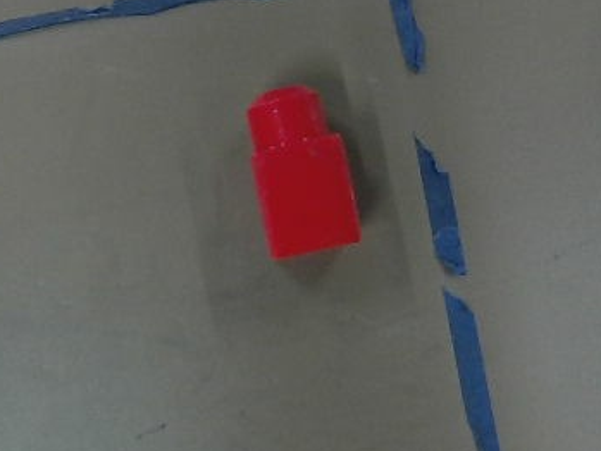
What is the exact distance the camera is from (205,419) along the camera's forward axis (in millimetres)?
299

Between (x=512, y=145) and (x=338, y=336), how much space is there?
0.317 ft

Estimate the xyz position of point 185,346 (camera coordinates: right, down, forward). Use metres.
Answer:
(-0.043, 0.046, 0.298)

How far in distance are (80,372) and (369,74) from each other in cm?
15.6

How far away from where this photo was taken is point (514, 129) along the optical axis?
308 millimetres

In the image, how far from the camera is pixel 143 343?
0.297 meters

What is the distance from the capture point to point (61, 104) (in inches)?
11.57

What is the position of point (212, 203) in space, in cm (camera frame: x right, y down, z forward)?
(-3.3, -0.8, 29.9)

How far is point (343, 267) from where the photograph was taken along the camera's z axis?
0.303 meters

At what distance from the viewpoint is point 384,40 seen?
304 mm

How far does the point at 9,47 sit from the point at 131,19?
47 mm

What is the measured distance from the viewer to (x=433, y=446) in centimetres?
30.6

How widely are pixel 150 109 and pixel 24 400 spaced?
119mm

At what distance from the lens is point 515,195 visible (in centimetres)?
30.8

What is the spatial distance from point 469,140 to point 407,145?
0.023m

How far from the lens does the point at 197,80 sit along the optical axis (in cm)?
29.8

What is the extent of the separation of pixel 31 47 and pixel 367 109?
0.128m

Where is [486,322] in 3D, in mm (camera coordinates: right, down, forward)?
(69, 37, 307)
